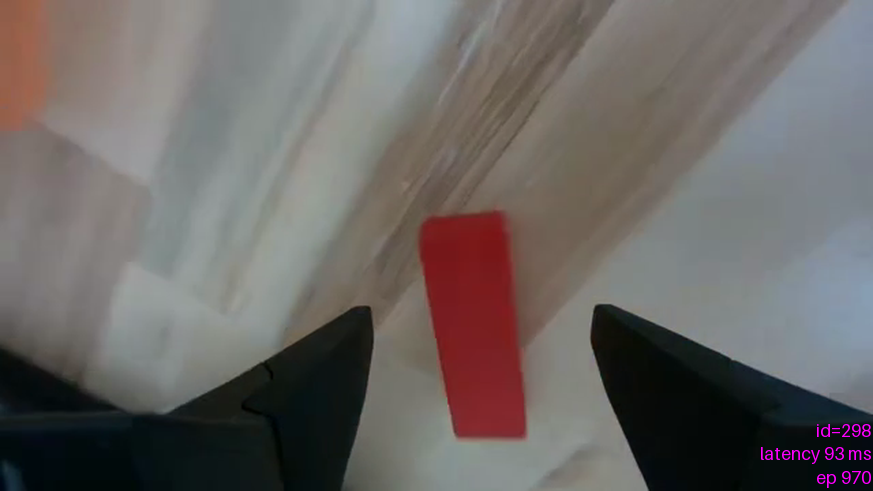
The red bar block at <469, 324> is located 1 in from the end effector's fingertips.
